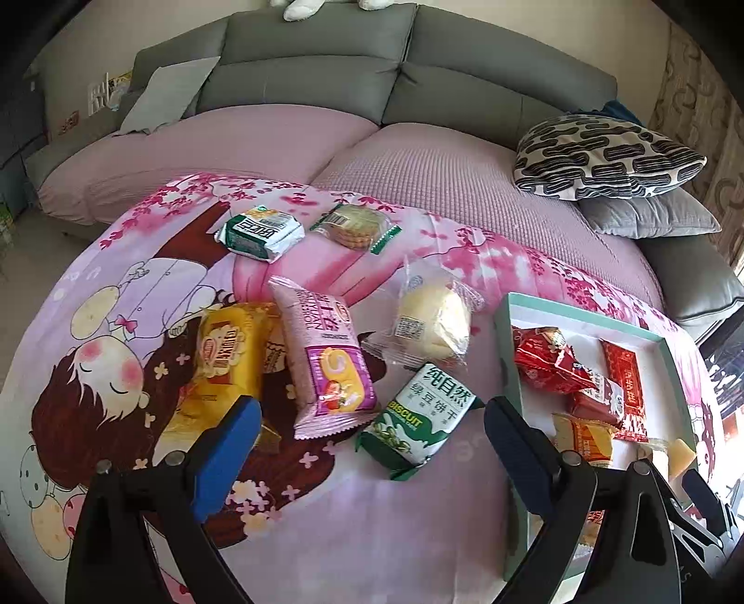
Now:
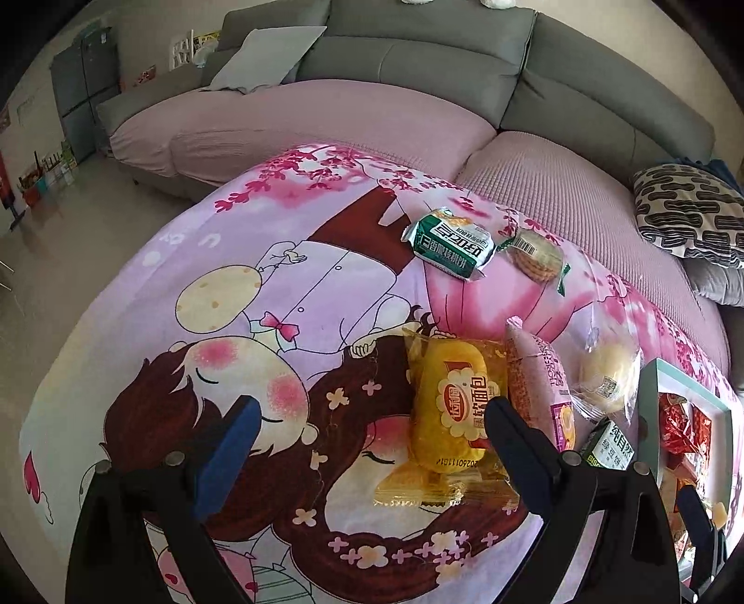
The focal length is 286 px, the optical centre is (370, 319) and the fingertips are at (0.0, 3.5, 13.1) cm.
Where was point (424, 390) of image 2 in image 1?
[198, 349]
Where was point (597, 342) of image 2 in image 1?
[415, 289]
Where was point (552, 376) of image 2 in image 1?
[310, 321]
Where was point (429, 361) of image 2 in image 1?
[205, 327]
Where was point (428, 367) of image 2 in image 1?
[203, 331]
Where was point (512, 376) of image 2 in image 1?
[276, 328]
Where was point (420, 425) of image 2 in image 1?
[194, 376]
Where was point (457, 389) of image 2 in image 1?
[212, 341]
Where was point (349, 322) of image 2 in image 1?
[169, 311]
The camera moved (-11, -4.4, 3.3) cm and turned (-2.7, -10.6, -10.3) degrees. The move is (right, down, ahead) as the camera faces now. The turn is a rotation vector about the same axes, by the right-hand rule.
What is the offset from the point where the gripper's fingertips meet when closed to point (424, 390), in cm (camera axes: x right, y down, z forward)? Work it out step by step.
In image 1: (198, 349)
Lens distortion: too large to triangulate
Depth ≈ 14.6 cm
Right of the camera = (x - centre x) * depth / focal length = (424 - 370) * 14.6 / 286 = 2.8 cm
Down from the camera = (y - centre y) * depth / focal length = (390 - 319) * 14.6 / 286 = 3.6 cm
Offset = (right, down, depth) - fingertips = (2.8, 3.6, 14.6) - (0.0, 3.5, 13.1) = (2.8, 0.1, 1.5) cm
Between the fingers? maybe
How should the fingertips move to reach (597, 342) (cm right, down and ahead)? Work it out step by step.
In image 1: (415, 289)
Lens distortion: too large to triangulate
Depth ≈ 17.5 cm
Right of the camera ≈ 18.1 cm
Down from the camera ≈ 1.8 cm
Offset = (right, down, depth) - fingertips = (18.1, 1.8, 17.5) - (0.0, 3.5, 13.1) = (18.1, -1.7, 4.4) cm
Between the fingers? no
